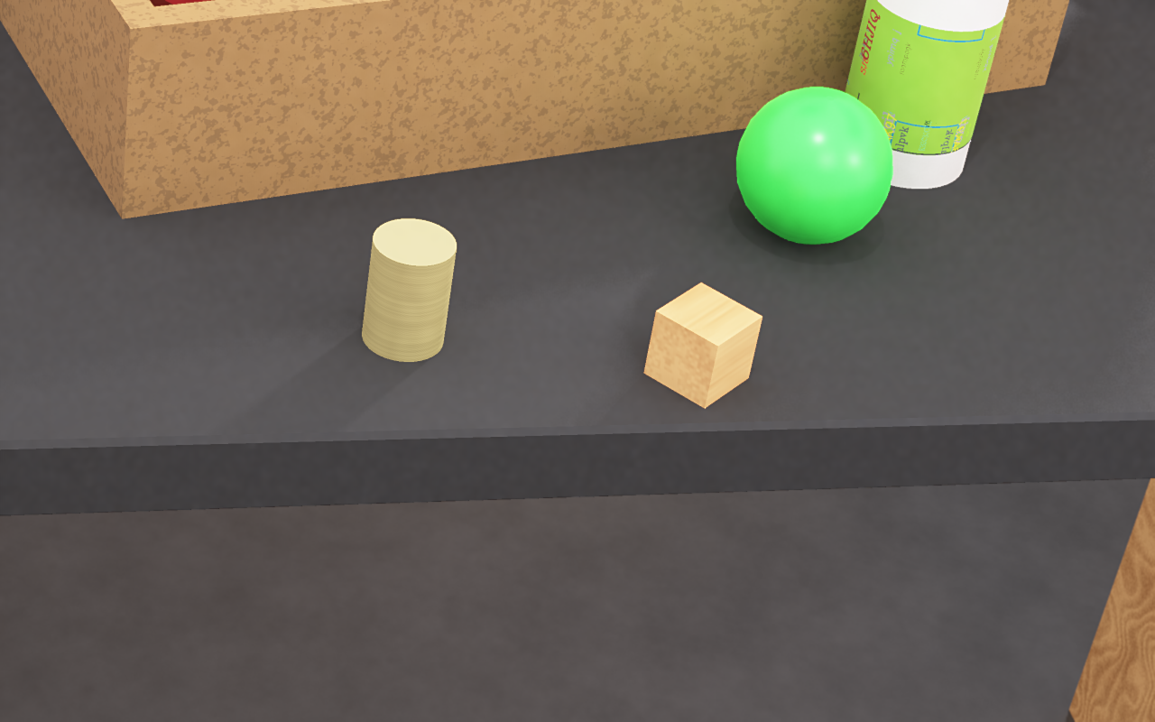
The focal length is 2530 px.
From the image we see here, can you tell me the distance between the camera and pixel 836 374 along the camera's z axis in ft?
2.836

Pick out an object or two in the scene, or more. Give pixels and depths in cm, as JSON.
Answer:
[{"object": "cylinder", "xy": [408, 290], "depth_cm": 81.8}, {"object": "ball", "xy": [814, 165], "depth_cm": 89.0}]

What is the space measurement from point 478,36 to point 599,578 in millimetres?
1064

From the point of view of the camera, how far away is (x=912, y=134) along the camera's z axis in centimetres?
95.7

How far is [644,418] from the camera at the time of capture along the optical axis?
82.8cm

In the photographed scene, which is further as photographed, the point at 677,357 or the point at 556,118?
the point at 556,118

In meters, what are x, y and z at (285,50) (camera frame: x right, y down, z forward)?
(-0.100, -0.106, 0.868)

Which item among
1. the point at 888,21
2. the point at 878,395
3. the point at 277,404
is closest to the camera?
the point at 277,404

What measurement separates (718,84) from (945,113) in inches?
3.42

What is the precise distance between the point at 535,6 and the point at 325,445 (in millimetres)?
198

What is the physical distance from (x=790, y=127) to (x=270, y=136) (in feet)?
0.600

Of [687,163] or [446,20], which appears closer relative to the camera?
[446,20]

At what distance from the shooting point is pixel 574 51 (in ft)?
3.043

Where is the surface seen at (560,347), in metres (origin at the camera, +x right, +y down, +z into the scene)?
(-0.006, -0.004, 0.854)

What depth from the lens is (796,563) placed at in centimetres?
197.6

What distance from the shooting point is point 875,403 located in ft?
2.801

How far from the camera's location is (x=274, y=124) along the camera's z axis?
0.884 metres

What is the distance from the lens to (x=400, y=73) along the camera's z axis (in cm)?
89.7
